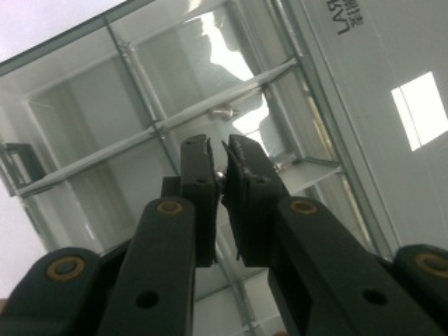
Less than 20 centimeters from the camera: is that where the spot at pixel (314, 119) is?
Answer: yes
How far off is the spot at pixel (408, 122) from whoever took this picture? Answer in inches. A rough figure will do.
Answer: 7 inches
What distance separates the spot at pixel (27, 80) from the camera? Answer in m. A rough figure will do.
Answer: 0.15 meters
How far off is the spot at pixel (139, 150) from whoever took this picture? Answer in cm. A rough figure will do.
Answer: 16 centimeters
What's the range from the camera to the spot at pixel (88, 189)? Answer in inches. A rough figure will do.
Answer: 6 inches
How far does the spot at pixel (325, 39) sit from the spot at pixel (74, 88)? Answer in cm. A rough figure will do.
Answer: 13 centimeters
